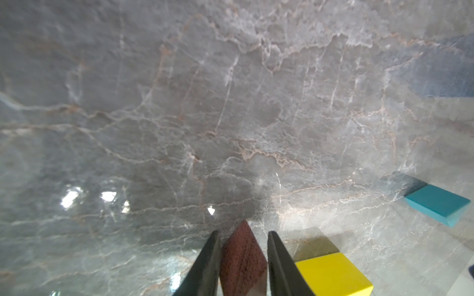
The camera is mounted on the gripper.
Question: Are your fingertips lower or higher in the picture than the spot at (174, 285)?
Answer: Higher

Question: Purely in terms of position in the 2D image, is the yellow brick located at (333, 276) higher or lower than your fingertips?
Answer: Lower

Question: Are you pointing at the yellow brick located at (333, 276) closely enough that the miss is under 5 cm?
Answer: No

